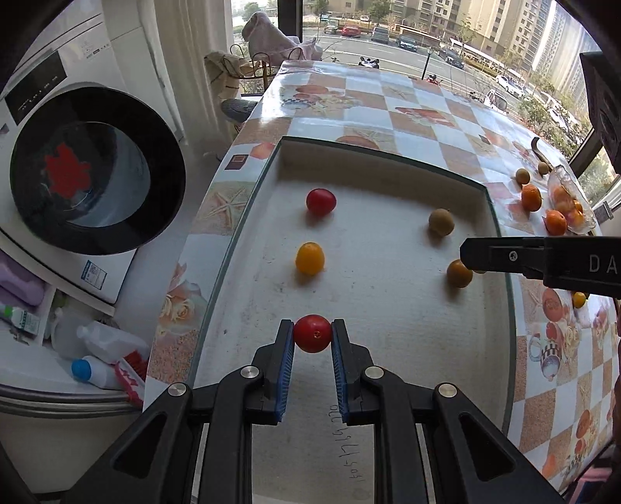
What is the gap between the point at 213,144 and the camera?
0.959m

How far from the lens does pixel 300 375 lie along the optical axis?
0.142 metres

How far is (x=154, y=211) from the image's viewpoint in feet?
1.569

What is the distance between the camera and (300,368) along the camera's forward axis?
14.4 cm

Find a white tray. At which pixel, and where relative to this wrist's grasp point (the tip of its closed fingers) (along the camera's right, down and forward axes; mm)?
[271, 166], offset (-35, -118, 57)

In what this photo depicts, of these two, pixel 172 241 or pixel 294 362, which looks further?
pixel 172 241

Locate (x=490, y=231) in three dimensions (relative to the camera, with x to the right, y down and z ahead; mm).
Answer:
(163, -31, 174)

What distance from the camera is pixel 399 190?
21.2 centimetres

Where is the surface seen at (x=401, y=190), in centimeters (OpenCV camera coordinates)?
(8.5, -7.2, 21.2)

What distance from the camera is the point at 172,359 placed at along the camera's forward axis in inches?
5.75

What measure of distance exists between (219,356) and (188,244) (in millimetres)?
102

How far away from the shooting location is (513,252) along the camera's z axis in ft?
0.292

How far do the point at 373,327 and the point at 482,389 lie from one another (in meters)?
0.110

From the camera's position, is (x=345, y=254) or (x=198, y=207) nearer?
(x=345, y=254)

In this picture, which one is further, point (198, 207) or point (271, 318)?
point (198, 207)

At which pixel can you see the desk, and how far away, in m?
(388, 97), 0.317 m

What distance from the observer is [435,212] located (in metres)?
0.182

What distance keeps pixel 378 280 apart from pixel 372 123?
22.5 cm

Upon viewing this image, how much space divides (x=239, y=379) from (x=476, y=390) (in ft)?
0.574
